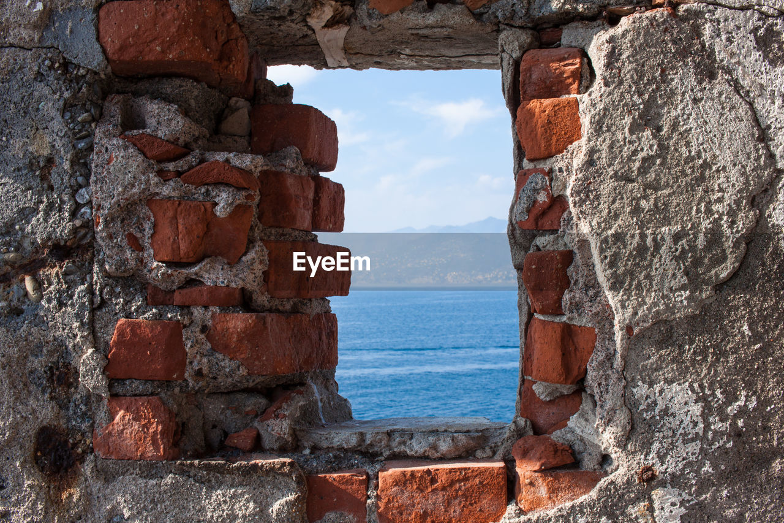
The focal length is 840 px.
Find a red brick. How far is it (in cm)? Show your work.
Location: (276, 341)
Opposite edges: (207, 335), (335, 346)
Size in the image = √((335 − 207)² + (346 − 335)²) = 128 px
True size ≈ 22.0 cm
Depth = focal length × true size / size in the image = 840 × 22.0 / 128 = 144.4 cm
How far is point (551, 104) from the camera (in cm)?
139.4
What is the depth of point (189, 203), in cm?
140.9
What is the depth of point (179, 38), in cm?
141.3
